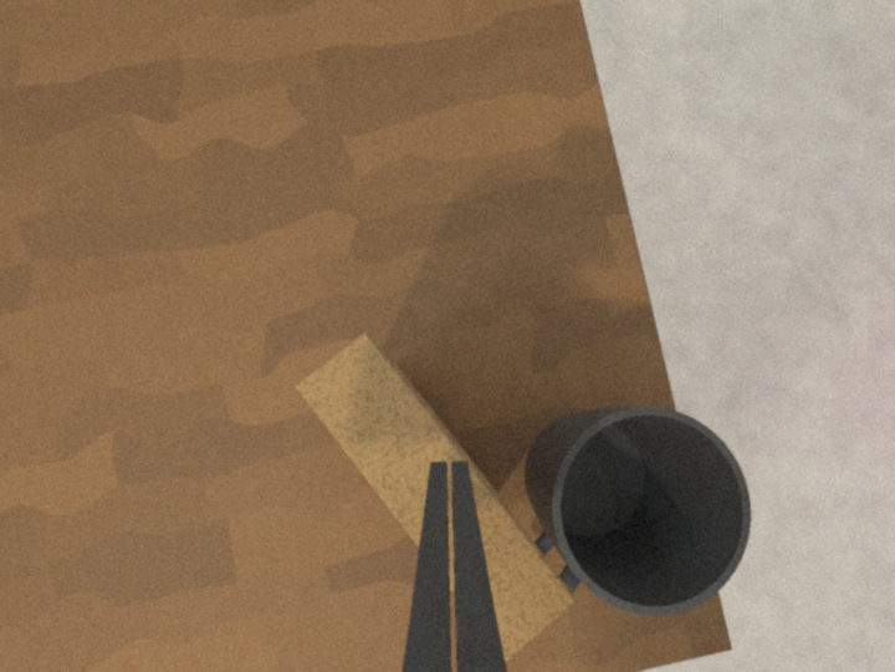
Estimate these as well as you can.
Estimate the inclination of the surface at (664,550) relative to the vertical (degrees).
Around 3°
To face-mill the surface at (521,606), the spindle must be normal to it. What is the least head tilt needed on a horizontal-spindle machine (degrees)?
Around 90°
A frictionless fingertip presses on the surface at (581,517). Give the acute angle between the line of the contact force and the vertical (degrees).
Around 0°
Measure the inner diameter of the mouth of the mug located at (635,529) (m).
Around 0.087 meters
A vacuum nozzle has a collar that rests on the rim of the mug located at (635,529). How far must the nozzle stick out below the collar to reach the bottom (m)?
Around 0.097 meters
